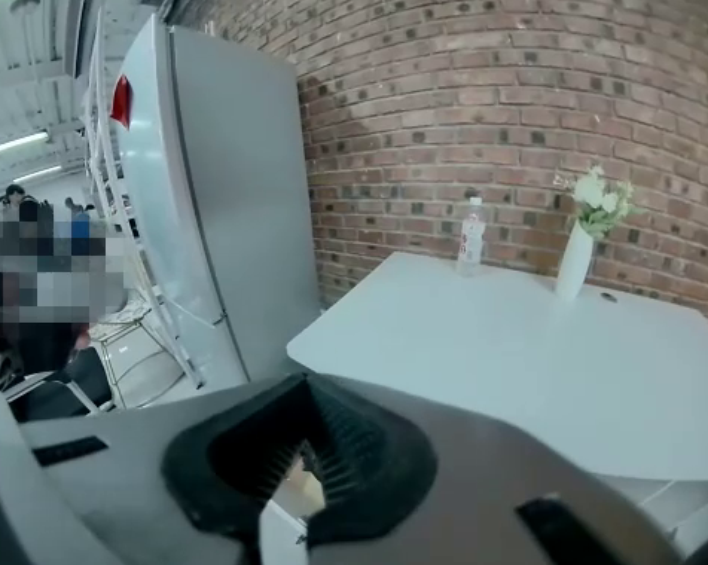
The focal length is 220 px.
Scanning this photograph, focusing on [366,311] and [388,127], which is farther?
[388,127]

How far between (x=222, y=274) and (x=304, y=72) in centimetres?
84.0

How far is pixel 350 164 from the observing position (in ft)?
2.526

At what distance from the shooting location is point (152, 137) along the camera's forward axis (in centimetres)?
32.8

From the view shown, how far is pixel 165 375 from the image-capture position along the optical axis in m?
1.044

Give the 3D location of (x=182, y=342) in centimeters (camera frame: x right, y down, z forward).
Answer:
(-82.5, 32.1, 89.6)

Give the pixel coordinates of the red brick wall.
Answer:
[503, 66]

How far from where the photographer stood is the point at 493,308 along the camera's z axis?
519 millimetres

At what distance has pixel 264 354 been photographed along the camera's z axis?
2.575 feet

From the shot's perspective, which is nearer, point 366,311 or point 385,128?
point 366,311

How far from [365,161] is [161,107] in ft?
2.121

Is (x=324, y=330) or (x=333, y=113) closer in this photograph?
(x=324, y=330)

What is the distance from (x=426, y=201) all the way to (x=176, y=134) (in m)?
0.744

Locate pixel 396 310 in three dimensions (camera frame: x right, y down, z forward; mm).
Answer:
(100, 65, 535)

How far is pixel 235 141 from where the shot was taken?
489mm

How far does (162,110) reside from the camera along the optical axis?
0.291 meters

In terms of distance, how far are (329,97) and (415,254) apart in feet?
2.197

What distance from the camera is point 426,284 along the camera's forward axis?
2.066ft
